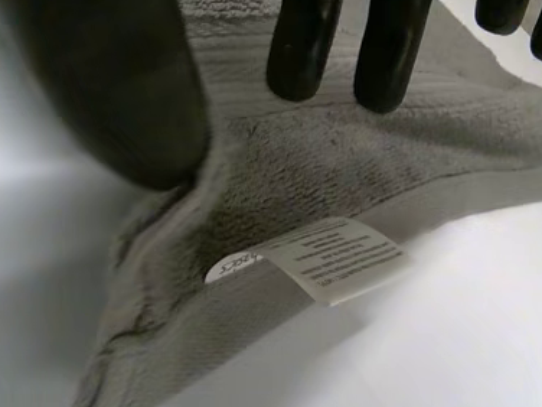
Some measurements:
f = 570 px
Taking depth into account, the point at column 487, row 335 and the point at column 485, row 368 are 1.8 cm apart.
From the viewpoint of this photo, the point at column 521, row 328 is 26.5 cm away.
The 3D distance between the point at column 525, row 308 and the point at column 521, row 328 comes to 1.5 cm.
The point at column 485, row 368 has a depth from the camera of 24.0 cm.
The range from the camera to the point at column 487, row 335 is 25.2 cm.
Relative to the camera, the point at column 480, row 358 sits at a depth of 24.2 cm.
The camera sees the point at column 525, row 308 at a depth of 27.6 cm.
